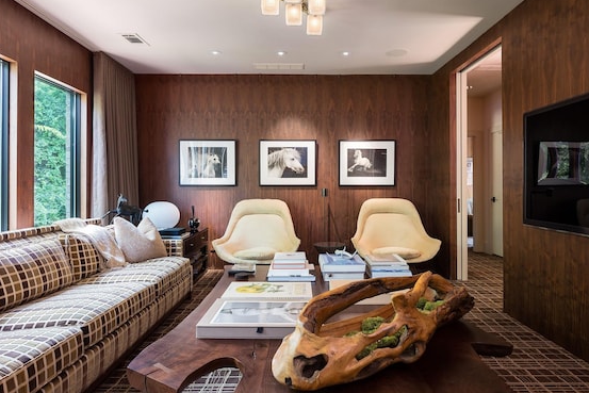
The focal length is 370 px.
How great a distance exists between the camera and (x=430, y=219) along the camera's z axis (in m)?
4.70

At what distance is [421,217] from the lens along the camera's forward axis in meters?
4.79

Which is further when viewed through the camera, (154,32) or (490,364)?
(154,32)

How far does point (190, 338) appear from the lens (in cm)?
136

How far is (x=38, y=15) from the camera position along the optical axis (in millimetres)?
3076

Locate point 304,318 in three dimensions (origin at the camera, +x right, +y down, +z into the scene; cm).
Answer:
(3, 34, 104)

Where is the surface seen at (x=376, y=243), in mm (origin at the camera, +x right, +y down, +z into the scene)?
(956, 542, 4261)

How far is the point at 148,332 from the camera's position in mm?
2611

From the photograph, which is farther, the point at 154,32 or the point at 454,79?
the point at 454,79

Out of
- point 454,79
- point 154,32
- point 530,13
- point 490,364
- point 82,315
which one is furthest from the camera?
point 454,79

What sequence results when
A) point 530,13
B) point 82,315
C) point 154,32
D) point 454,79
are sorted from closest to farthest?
point 82,315, point 530,13, point 154,32, point 454,79

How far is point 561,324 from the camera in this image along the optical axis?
248 cm

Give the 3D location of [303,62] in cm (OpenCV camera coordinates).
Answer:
(10, -158, 426)

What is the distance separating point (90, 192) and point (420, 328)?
12.4 ft

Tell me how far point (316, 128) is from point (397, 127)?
1.06m

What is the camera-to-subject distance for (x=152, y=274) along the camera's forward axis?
2.78 m

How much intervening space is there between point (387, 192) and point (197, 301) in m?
2.70

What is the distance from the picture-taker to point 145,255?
3234mm

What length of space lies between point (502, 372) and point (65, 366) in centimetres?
234

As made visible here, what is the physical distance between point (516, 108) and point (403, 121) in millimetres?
1886

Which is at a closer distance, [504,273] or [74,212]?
[504,273]

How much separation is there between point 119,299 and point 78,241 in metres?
0.79

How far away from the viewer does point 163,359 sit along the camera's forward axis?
1189 millimetres
